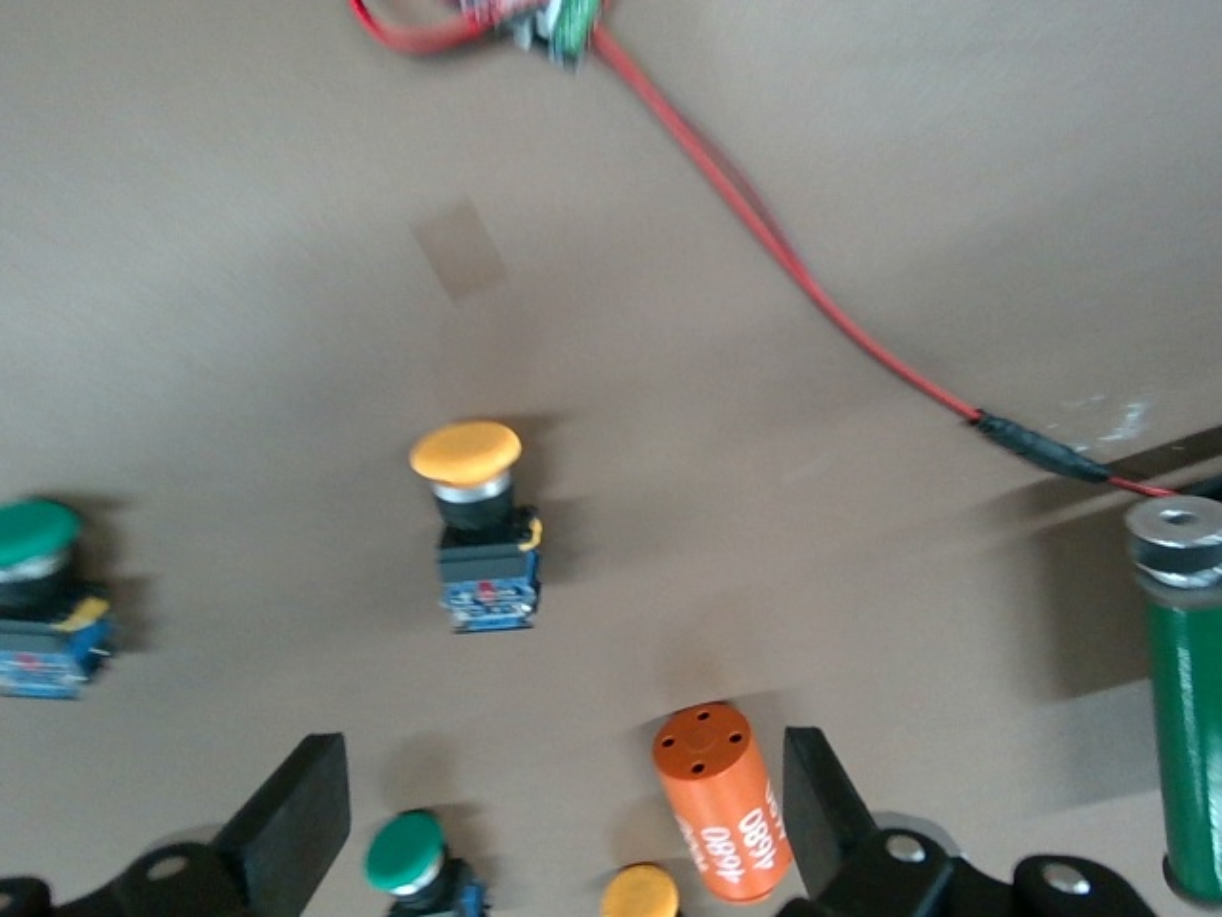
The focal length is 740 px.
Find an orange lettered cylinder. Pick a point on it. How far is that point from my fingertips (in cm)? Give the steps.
Where the fingertips would meet: at (570, 746), depth ≈ 16.4 cm
Orange lettered cylinder: at (722, 824), depth ≈ 31.3 cm
Forward = object depth - fingertip depth = 31.3 - 16.4 = 14.9 cm
Right of the fingertips ≈ 5.5 cm
Down from the fingertips ≈ 9.0 cm
Straight-line distance = √(forward² + right² + down²) = √(14.9² + 5.5² + 9.0²) = 18.3 cm
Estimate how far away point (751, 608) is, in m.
0.319
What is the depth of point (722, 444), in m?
0.288
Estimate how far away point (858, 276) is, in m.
0.262
